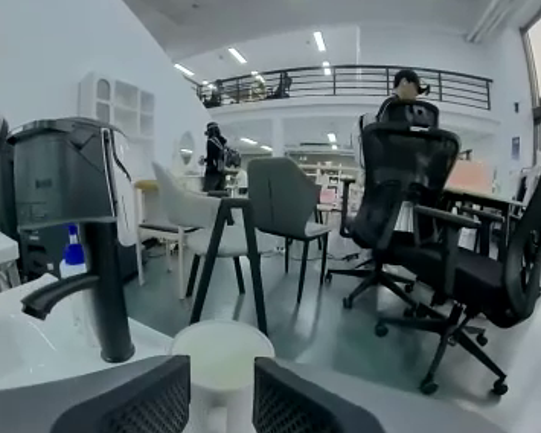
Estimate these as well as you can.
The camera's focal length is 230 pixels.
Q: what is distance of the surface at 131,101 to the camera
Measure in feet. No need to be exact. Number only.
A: 8
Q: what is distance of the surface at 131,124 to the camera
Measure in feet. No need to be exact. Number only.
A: 8
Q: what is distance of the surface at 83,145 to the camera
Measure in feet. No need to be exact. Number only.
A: 3
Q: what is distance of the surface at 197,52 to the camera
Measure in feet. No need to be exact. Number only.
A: 20
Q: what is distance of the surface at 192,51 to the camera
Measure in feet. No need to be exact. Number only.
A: 20
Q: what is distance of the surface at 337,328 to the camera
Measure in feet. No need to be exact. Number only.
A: 4
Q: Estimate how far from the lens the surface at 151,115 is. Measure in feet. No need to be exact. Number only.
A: 9
